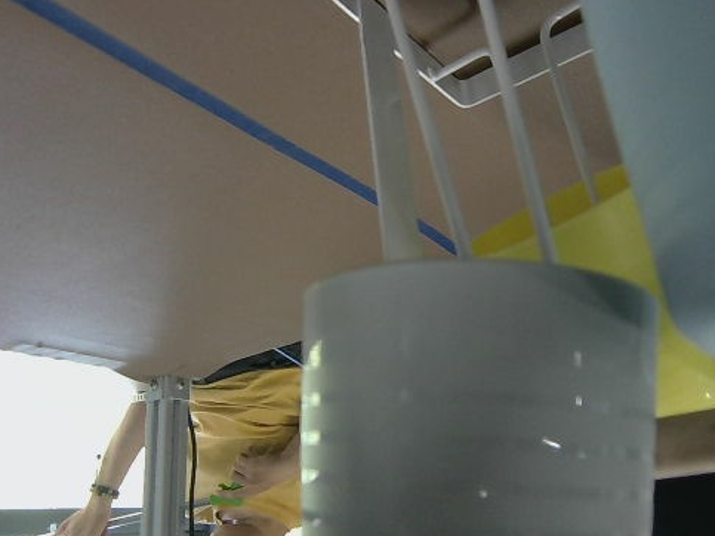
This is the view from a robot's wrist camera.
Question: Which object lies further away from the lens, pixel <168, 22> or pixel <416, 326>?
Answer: Between pixel <168, 22> and pixel <416, 326>, the object deeper in the scene is pixel <168, 22>.

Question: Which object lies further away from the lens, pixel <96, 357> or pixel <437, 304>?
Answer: Between pixel <96, 357> and pixel <437, 304>, the object deeper in the scene is pixel <96, 357>.

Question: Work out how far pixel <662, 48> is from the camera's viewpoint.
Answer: The camera depth at pixel <662, 48> is 9.6 centimeters.

